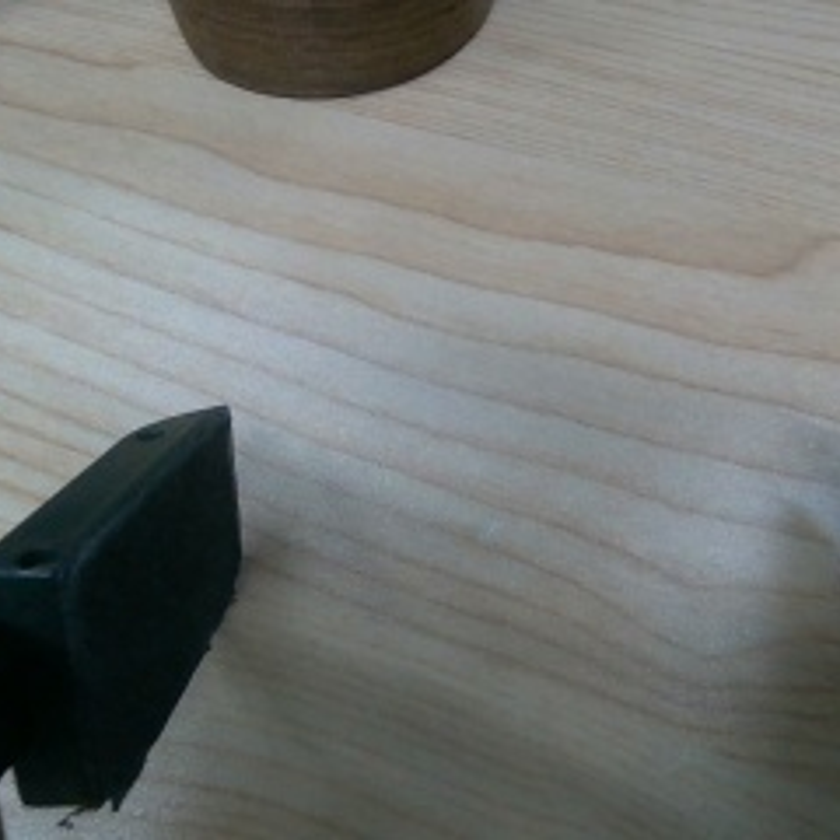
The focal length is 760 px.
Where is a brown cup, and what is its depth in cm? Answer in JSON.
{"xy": [292, 47], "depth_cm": 13.2}
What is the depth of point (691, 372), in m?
0.115
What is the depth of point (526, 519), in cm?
10.4
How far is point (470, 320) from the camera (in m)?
0.120
